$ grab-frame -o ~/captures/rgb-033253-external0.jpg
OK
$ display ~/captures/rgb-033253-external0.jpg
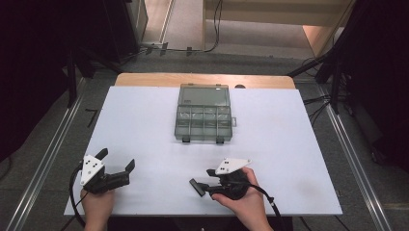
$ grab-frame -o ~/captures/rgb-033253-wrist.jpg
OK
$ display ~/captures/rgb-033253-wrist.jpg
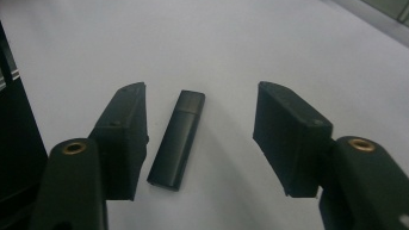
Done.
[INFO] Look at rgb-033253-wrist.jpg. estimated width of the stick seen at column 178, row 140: 16mm
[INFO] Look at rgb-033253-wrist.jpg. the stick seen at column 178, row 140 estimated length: 60mm
